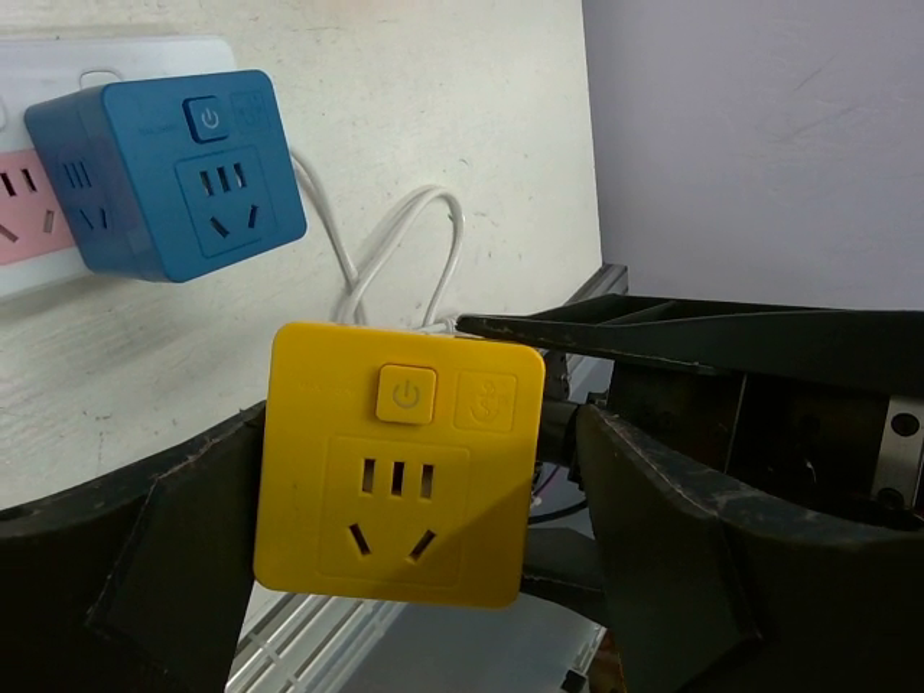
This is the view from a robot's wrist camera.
Query: Would turning the camera right swing it toward or away from the power strip at (x=44, y=71)?
Result: away from
Query: Suppose a half-photo thumbnail must include the power strip at (x=44, y=71). Which half, left or right, should it show?
Result: left
